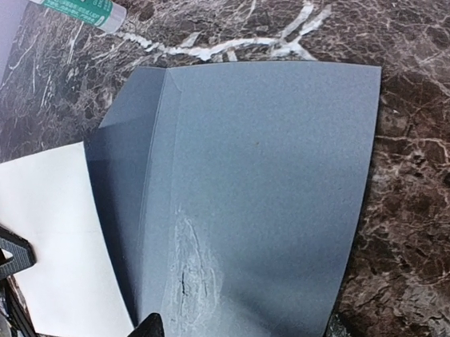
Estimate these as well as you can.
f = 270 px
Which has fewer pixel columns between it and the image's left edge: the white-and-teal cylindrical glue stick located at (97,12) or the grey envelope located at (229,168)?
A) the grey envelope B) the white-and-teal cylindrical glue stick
B)
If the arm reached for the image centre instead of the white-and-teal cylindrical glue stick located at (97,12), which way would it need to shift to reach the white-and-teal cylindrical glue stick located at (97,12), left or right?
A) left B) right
A)
